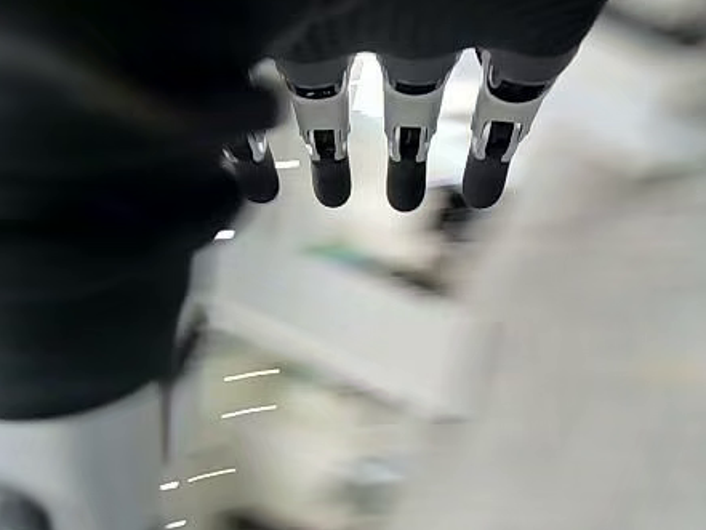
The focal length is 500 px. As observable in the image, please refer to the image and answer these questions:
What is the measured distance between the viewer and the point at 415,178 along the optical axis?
191mm

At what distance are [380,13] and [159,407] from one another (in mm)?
78

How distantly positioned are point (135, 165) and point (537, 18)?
0.062 meters

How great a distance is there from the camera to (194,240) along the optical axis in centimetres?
7.1

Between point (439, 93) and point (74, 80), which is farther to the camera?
point (439, 93)

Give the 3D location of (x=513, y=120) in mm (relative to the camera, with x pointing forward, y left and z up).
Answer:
(148, -45, 40)

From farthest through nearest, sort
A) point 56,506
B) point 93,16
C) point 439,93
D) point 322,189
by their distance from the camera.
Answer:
point 322,189, point 439,93, point 56,506, point 93,16

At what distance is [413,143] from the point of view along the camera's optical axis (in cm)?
17.6

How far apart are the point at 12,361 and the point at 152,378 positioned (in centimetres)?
2.0

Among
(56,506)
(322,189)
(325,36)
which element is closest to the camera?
(325,36)

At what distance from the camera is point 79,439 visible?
0.092m

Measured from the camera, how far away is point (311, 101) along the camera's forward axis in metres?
0.145

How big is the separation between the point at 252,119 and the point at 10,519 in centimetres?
10.8

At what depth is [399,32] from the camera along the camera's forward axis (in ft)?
0.264

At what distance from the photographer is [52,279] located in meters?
0.067

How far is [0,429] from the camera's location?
83 millimetres

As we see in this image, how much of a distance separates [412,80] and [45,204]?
0.105 m

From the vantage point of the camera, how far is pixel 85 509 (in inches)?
4.31

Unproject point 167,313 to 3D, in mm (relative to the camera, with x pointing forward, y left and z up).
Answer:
(79, 29, -8)

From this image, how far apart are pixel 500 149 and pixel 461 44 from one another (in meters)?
0.083

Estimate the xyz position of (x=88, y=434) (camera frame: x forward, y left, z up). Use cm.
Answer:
(9.2, 4.9, -3.2)

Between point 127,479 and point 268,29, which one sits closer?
point 268,29

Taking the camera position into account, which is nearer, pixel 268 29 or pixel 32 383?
pixel 268 29
